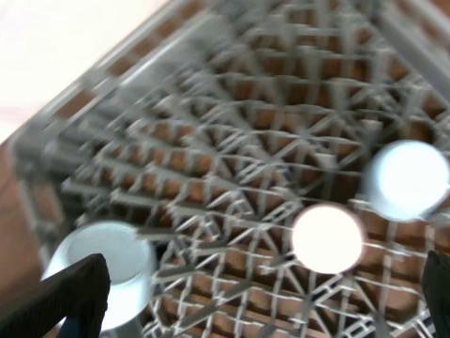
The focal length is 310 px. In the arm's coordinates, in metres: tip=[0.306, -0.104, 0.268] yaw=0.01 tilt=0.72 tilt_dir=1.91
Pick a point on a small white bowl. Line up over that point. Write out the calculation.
Small white bowl: pixel (409, 173)
Where the gripper would land: (324, 256)
Error right in the picture ≈ 0.072 m
Error up in the picture ≈ 0.067 m
Picture right, in the arm's axes = (cos(yaw), sin(yaw)) = (cos(0.01), sin(0.01)) = (1.000, 0.010)
Picture up, in the arm's axes = (-sin(yaw), cos(yaw)) = (-0.010, 1.000)
Move = error right × picture right + error up × picture up = 0.072 × (1.000, 0.010) + 0.067 × (-0.010, 1.000) = (0.071, 0.068) m
Target = tip + move = (0.306, -0.104) + (0.071, 0.068) = (0.377, -0.036) m
Length of the move = √(0.071² + 0.068²) = 0.098 m
Lined up before moving (within 0.02 m)? 0.098 ≥ 0.02, so no
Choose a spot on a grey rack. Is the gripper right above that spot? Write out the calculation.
Grey rack: pixel (219, 128)
Where the gripper would land: (324, 256)
Error right in the picture ≈ -0.141 m
Error up in the picture ≈ 0.160 m
Picture right, in the arm's axes = (cos(yaw), sin(yaw)) = (cos(0.01), sin(0.01)) = (1.000, 0.010)
Picture up, in the arm's axes = (-sin(yaw), cos(yaw)) = (-0.010, 1.000)
Move = error right × picture right + error up × picture up = -0.141 × (1.000, 0.010) + 0.160 × (-0.010, 1.000) = (-0.143, 0.159) m
Target = tip + move = (0.306, -0.104) + (-0.143, 0.159) = (0.163, 0.055) m
Length of the move = √((-0.143)² + 0.159²) = 0.214 m
Lined up (within 0.02 m)? 0.214 ≥ 0.02, so no
